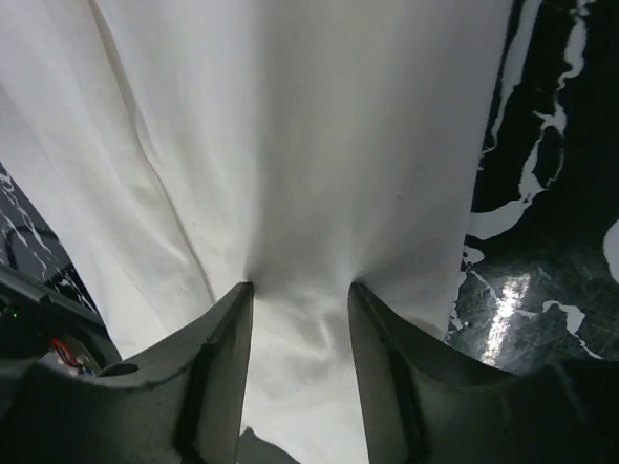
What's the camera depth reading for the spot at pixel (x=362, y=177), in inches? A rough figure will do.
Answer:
5 in
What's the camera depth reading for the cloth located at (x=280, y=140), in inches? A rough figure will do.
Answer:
5 in
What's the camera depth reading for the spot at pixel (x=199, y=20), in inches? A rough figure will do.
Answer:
4 in
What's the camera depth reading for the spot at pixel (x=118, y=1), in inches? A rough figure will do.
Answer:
5 in
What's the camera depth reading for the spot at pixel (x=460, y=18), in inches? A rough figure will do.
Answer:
3 in
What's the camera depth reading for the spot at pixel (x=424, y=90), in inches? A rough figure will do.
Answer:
4 in
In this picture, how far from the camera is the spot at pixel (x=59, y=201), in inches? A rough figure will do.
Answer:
9 in
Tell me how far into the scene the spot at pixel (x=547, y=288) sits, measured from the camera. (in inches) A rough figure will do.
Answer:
4 in
